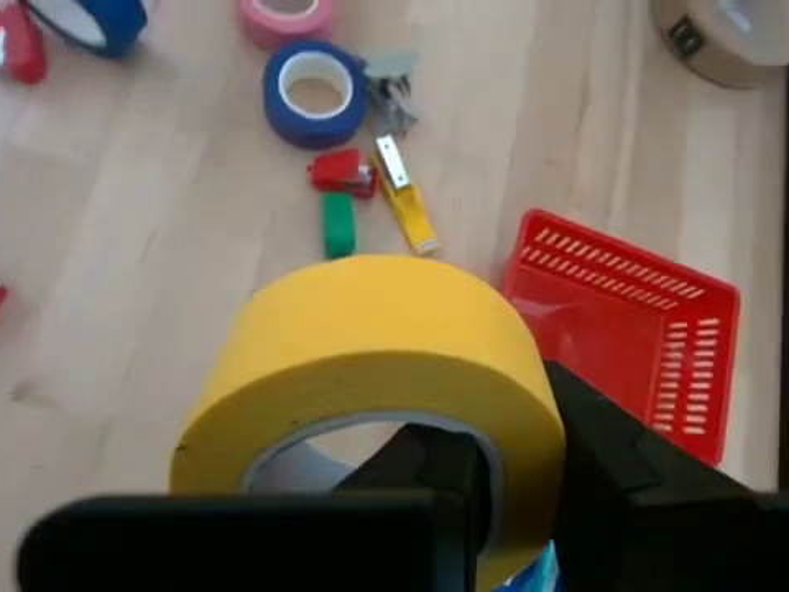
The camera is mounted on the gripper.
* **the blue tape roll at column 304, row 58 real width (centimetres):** 5.9
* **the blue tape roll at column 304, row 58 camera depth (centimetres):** 31.8
